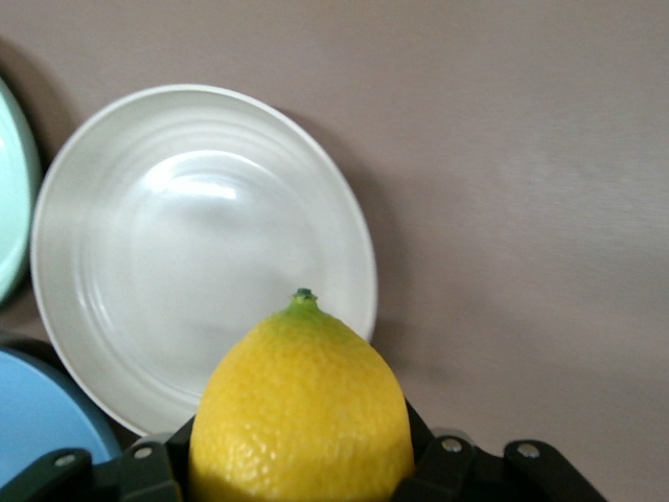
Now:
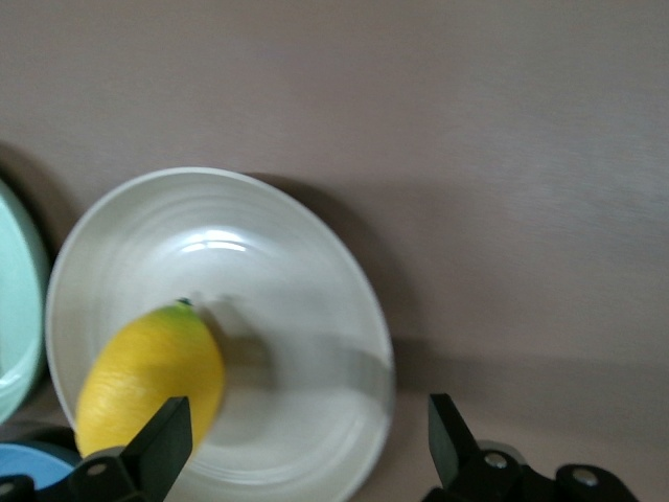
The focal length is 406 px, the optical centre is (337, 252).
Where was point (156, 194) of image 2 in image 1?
[163, 111]
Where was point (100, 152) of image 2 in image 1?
[107, 62]
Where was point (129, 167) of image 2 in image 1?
[135, 83]
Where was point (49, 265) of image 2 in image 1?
[41, 173]
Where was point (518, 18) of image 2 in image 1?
out of view
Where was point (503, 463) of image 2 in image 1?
on the gripper
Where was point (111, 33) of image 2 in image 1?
out of view
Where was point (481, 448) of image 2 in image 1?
on the gripper
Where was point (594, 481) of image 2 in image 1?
on the gripper
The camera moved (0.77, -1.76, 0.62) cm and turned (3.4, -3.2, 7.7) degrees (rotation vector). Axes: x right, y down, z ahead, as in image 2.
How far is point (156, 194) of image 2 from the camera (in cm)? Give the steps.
Same point in image 1: (163, 111)
Lens distortion: small
Without the rotation = (163, 111) rotated by (-3.4, 3.2, -7.7) degrees = (177, 162)
Shift in y = 162 - 194 = -32 px
Pixels from centre = 162 - 252 = -90 px
Depth = (focal length × move down - pixels from centre × move ahead) / shift = (406 × (-1.76) - (-90) × 0.62) / (-32) = (-714.56 - (-55.8)) / (-32) = -658.76 / (-32) = 20.6 cm
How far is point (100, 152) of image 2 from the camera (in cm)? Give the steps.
Same point in image 1: (107, 62)
Lens distortion: small
Without the rotation = (107, 62) rotated by (-3.4, 3.2, -7.7) degrees = (120, 125)
Shift in y = 125 - 152 = -27 px
Pixels from centre = 125 - 252 = -127 px
Depth = (focal length × move down - pixels from centre × move ahead) / shift = (406 × (-1.76) - (-127) × 0.62) / (-27) = (-714.56 - (-78.74)) / (-27) = -635.82 / (-27) = 23.5 cm
